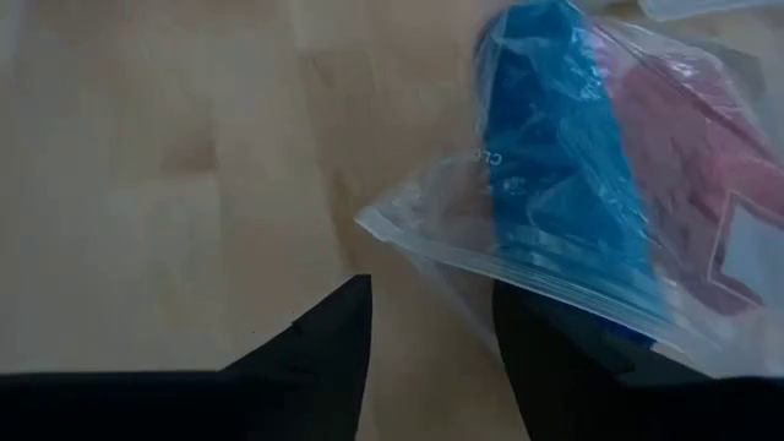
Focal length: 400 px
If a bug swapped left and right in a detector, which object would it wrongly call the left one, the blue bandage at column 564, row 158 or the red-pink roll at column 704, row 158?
The red-pink roll
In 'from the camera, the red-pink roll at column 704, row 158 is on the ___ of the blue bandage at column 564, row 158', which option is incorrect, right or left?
Left
